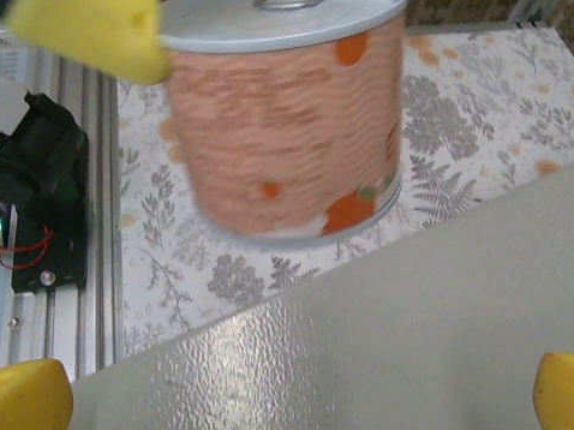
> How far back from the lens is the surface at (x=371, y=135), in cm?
12.2 centimeters
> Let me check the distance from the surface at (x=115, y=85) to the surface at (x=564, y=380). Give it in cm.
63.7 centimeters
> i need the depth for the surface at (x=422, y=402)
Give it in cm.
12.3 centimeters
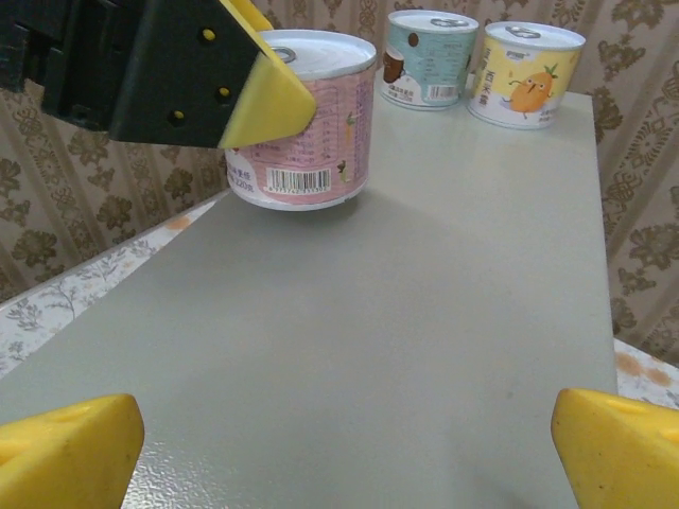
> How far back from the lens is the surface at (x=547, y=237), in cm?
22.6 centimeters
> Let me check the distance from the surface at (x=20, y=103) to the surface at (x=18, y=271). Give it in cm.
27.8 centimeters
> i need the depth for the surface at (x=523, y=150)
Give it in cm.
30.7 centimeters
